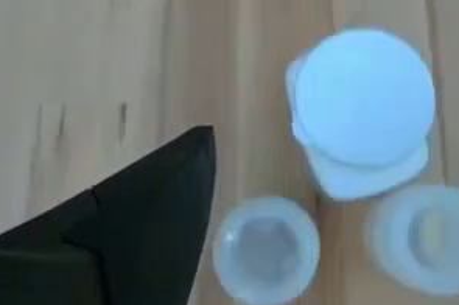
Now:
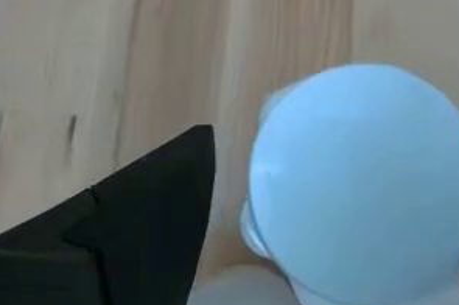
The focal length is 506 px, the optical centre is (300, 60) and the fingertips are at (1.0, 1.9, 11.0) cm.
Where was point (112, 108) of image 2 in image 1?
[155, 95]
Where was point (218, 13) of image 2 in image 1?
[230, 19]
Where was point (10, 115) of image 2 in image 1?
[71, 106]
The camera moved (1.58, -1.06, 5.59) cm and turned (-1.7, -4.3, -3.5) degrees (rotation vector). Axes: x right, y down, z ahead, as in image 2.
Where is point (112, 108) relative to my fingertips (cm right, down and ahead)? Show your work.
In image 1: (155, 95)
Lens distortion: small
Corrected for the turn = (155, 95) rotated by (1.7, 4.3, 3.5) degrees = (194, 72)
Shift in x = 194 - 112 = 82 px
Pixels from centre = 194 - 300 = -106 px
Depth = (focal length * move right - pixels from centre * move ahead) / shift = (506 * 1.58 - (-106) * 5.59) / 82 = (799.48 - (-592.54)) / 82 = 1392.02 / 82 = 17.0 cm
Right of the camera = (x - centre x) * depth / focal length = (112 - 300) * 17.0 / 506 = -6.3 cm
Down from the camera = (y - centre y) * depth / focal length = (108 - 60) * 17.0 / 506 = 1.6 cm
Offset = (right, down, depth) - fingertips = (-6.3, 1.6, 17.0) - (1.0, 1.9, 11.0) = (-7.3, -0.3, 6.0) cm
Between the fingers? no
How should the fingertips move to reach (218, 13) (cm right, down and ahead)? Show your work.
In image 1: (230, 19)
Lens distortion: small
Corrected for the turn = (230, 19) rotated by (1.7, 4.3, 3.5) degrees = (271, 1)
Shift in x = 271 - 218 = 53 px
Pixels from centre = 271 - 300 = -29 px
Depth = (focal length * move right - pixels from centre * move ahead) / shift = (506 * 1.58 - (-29) * 5.59) / 53 = (799.48 - (-162.11)) / 53 = 961.59 / 53 = 18.1 cm
Right of the camera = (x - centre x) * depth / focal length = (218 - 300) * 18.1 / 506 = -2.9 cm
Down from the camera = (y - centre y) * depth / focal length = (13 - 60) * 18.1 / 506 = -1.7 cm
Offset = (right, down, depth) - fingertips = (-2.9, -1.7, 18.1) - (1.0, 1.9, 11.0) = (-3.9, -3.6, 7.1) cm
Between the fingers? no
